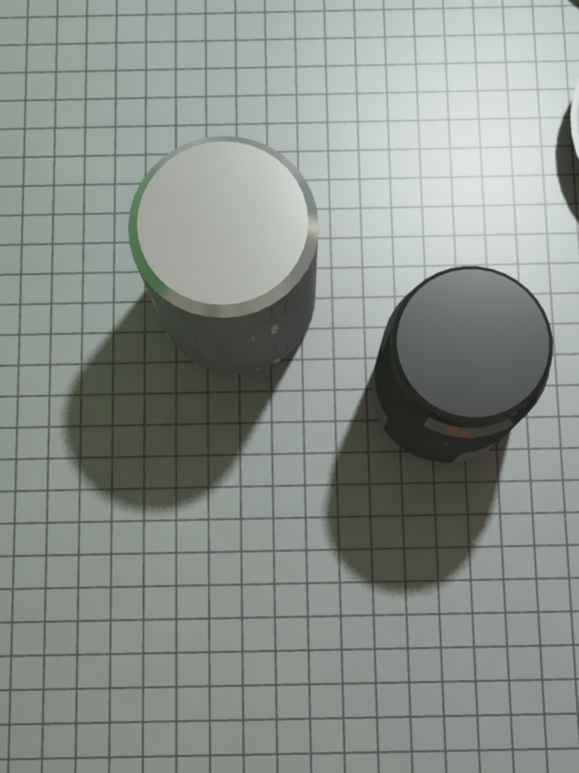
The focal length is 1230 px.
What is the true 3D distance from the jar @ [461, 363] to the can @ [228, 251]?
A) 19.0 centimeters
B) 9.9 centimeters
C) 69.6 centimeters
D) 36.4 centimeters
B)
What is the true 3D distance from the surface at [400, 398] to the surface at [23, 137]?
A) 11.1 centimeters
B) 24.0 centimeters
C) 5.1 centimeters
D) 2.4 centimeters
B)
What is the true 3D distance from the surface at [412, 319] to the surface at [531, 342]?
A) 4.7 centimeters
B) 11.8 centimeters
C) 2.9 centimeters
D) 7.4 centimeters
A)
What is the true 3D distance from the surface at [466, 387] to the surface at [243, 234]?
A) 5.2 centimeters
B) 10.4 centimeters
B)
